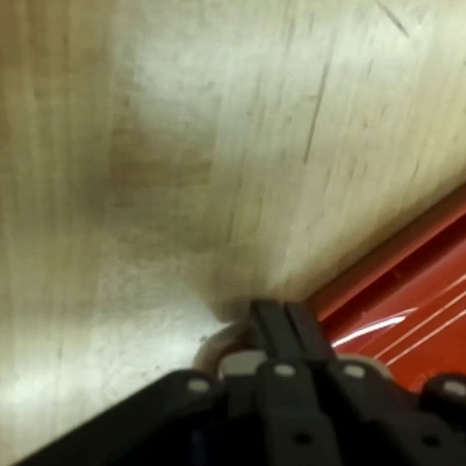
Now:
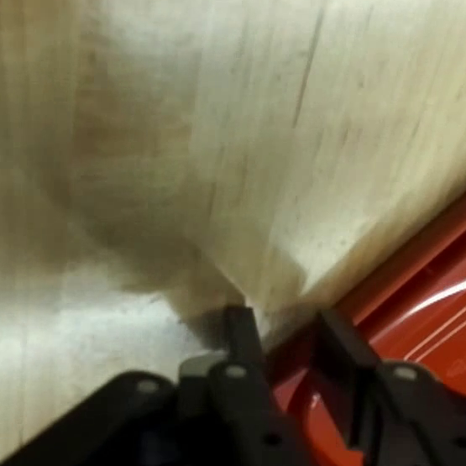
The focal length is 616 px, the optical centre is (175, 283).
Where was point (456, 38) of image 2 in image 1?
[450, 85]
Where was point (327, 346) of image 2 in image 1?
moved
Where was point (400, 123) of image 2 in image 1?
[402, 160]
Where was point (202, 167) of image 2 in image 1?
[222, 197]
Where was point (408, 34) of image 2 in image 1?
[406, 82]
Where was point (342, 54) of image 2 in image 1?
[346, 98]
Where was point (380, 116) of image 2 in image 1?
[383, 154]
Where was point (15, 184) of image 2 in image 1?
[57, 209]
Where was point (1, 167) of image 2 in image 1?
[45, 195]
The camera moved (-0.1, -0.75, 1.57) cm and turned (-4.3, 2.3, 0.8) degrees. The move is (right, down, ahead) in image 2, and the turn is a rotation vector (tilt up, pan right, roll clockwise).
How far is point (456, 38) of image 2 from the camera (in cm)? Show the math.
Same point in image 1: (450, 85)
Lens distortion: small
With the camera's turn undone = (450, 85) rotated by (4.3, -2.3, -0.8) degrees = (425, 33)
Shift in x = 425 - 456 = -31 px
Pixels from centre = 425 - 175 = 250 px
Depth = (focal length × move right - pixels from centre × move ahead) / shift = (616 × (-0.1) - 250 × 1.57) / (-31) = (-61.6 - 392.5) / (-31) = -454.1 / (-31) = 14.6 cm
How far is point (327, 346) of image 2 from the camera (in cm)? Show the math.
Same point in image 1: it moved, so can't triangulate
Depth ≈ 15.9 cm
